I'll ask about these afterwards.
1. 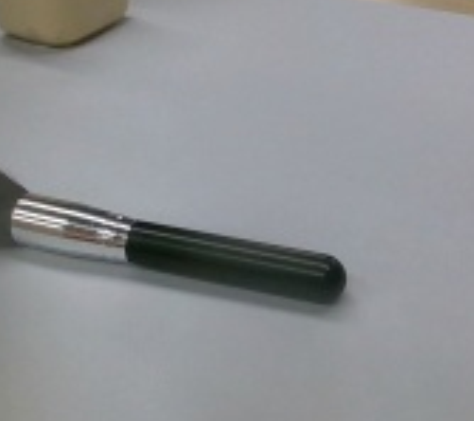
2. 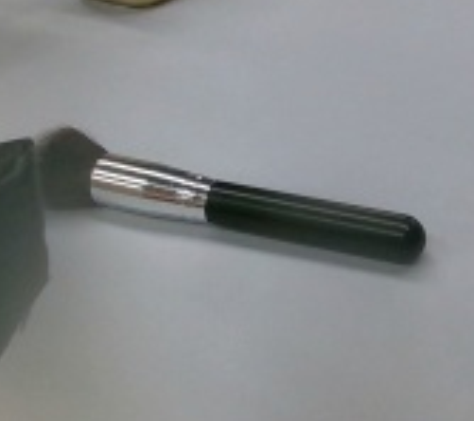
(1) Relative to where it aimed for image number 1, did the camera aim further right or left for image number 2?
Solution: left
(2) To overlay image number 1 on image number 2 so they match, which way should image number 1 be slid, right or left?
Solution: right
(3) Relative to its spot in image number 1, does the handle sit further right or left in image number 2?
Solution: right
